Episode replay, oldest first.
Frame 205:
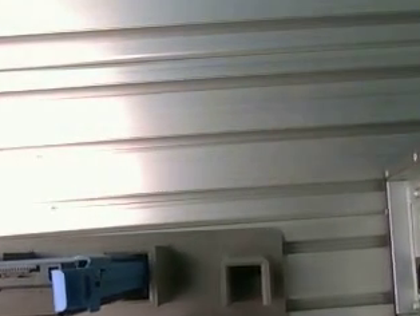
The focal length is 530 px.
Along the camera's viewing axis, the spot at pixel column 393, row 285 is 346 mm out.
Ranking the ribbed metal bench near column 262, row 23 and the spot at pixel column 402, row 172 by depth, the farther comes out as the ribbed metal bench near column 262, row 23.
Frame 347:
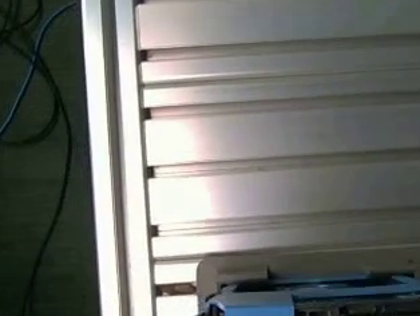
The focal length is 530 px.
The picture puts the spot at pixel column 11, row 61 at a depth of 1280 mm.
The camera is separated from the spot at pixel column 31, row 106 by 1263 mm.
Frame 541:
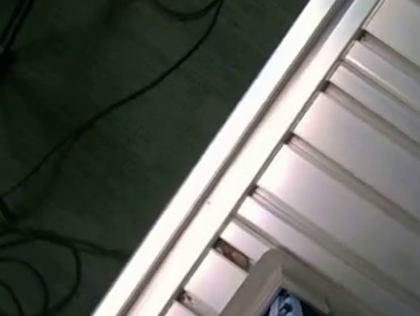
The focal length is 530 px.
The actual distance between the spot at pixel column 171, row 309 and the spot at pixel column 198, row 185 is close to 80 mm.
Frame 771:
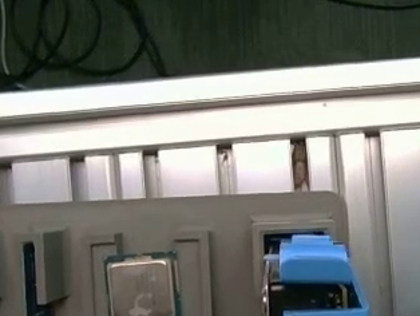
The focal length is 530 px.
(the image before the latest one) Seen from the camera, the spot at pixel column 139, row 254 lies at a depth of 337 mm.
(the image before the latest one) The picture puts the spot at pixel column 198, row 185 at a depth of 336 mm.
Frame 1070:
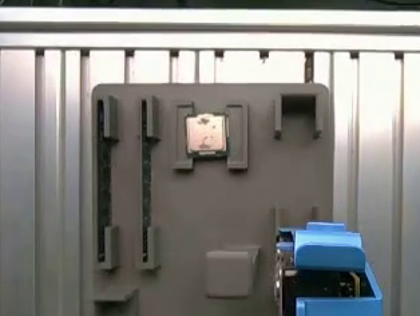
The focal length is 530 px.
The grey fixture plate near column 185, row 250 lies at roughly 466 mm from the camera.
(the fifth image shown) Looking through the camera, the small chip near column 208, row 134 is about 460 mm away.
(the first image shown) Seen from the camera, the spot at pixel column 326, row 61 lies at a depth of 379 mm.
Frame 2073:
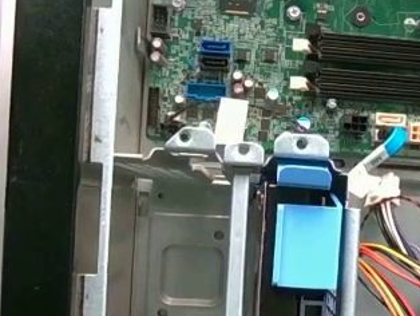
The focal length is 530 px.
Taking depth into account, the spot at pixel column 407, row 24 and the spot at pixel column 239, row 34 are 98 mm apart.
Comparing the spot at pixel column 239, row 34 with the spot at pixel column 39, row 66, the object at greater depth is the spot at pixel column 239, row 34.
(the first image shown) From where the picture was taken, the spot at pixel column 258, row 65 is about 384 mm away.
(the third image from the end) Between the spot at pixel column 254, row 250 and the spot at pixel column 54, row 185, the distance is 117 mm.
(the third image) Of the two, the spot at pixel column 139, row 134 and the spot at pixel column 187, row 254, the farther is the spot at pixel column 139, row 134.
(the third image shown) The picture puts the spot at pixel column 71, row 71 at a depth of 1251 mm.
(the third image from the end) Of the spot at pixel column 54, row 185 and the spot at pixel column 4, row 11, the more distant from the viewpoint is the spot at pixel column 4, row 11.
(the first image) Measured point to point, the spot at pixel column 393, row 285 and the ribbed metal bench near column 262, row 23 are 208 mm apart.
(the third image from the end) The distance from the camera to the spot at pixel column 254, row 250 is 260 mm.
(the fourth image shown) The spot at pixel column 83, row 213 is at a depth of 290 mm.
